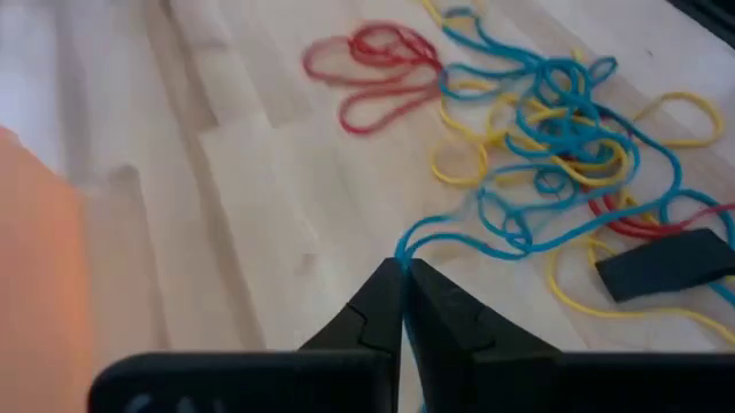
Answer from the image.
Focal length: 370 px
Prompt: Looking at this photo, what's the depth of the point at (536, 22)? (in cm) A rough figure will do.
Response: about 25 centimeters

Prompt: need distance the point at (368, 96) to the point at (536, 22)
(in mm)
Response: about 128 millimeters

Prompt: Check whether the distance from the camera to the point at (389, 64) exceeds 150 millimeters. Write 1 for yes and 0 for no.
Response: 1

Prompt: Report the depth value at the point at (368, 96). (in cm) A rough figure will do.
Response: about 23 centimeters

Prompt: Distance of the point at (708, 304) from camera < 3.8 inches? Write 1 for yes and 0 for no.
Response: 0

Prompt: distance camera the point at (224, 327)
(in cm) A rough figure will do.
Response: about 18 centimeters

